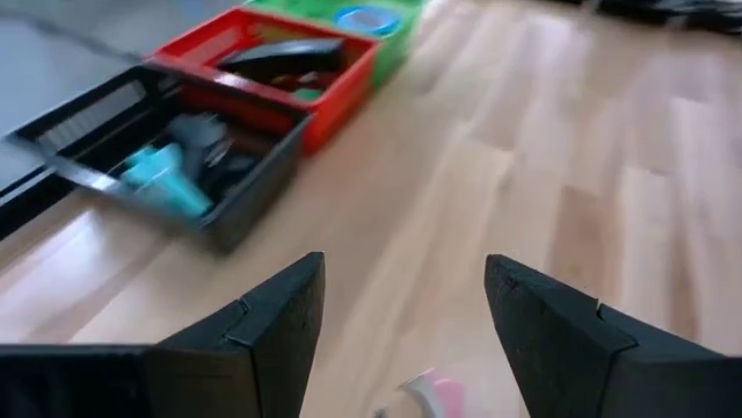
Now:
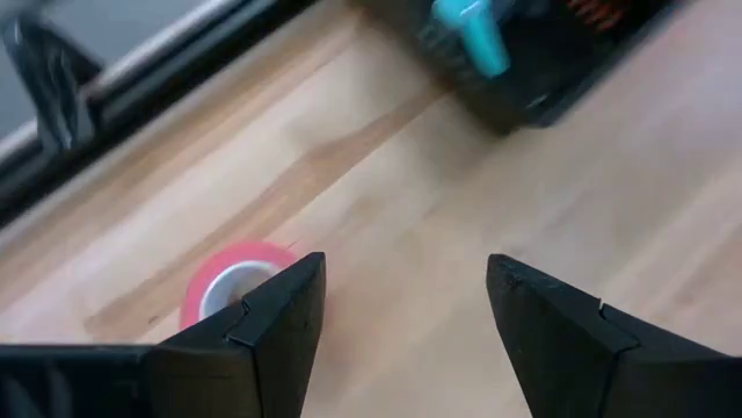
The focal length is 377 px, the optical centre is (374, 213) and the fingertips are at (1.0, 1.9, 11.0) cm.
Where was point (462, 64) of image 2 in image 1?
[173, 213]
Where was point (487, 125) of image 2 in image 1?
[211, 250]
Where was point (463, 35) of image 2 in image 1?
[164, 192]
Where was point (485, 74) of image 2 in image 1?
[193, 215]
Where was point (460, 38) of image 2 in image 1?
[164, 195]
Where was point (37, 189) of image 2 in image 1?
out of view
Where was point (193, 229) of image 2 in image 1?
out of view
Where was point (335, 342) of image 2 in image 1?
out of view
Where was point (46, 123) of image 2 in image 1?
out of view
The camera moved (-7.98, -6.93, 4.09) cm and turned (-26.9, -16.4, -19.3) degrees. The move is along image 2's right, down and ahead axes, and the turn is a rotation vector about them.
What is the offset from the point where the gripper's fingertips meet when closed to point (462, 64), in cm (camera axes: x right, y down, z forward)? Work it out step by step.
Match in image 1: (173, 213)
Lens distortion: small
With the camera's turn undone = (173, 213) rotated by (26.9, 16.4, 19.3) degrees = (319, -21)
Disparity in x = 319 − 462 = -143 px
Pixels from centre = 319 − 374 = -55 px
Depth = (focal length × move right − pixels from centre × move ahead) ÷ disparity = (377 × (-7.98) − (-55) × 4.09) ÷ (-143) = (-3008.46 − (-224.95)) ÷ (-143) = -2783.51 ÷ (-143) = 19.5 cm
Right of the camera = (x − centre x) × depth ÷ focal length = (462 − 374) × 19.5 ÷ 377 = 4.6 cm
Down from the camera = (y − centre y) × depth ÷ focal length = (64 − 213) × 19.5 ÷ 377 = -7.7 cm
Offset = (right, down, depth) − fingertips = (4.6, -7.7, 19.5) − (1.0, 1.9, 11.0) = (3.6, -9.6, 8.5) cm
Between the fingers? no
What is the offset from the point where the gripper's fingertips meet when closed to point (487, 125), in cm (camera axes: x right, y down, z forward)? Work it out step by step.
Match in image 1: (211, 250)
Lens distortion: small
With the camera's turn undone = (211, 250) rotated by (26.9, 16.4, 19.3) degrees = (346, 32)
Disparity in x = 346 − 487 = -141 px
Pixels from centre = 346 − 374 = -28 px
Depth = (focal length × move right − pixels from centre × move ahead) ÷ disparity = (377 × (-7.98) − (-28) × 4.09) ÷ (-141) = (-3008.46 − (-114.52)) ÷ (-141) = -2893.94 ÷ (-141) = 20.5 cm
Right of the camera = (x − centre x) × depth ÷ focal length = (487 − 374) × 20.5 ÷ 377 = 6.1 cm
Down from the camera = (y − centre y) × depth ÷ focal length = (125 − 213) × 20.5 ÷ 377 = -4.8 cm
Offset = (right, down, depth) − fingertips = (6.1, -4.8, 20.5) − (1.0, 1.9, 11.0) = (5.1, -6.7, 9.5) cm
Between the fingers? no
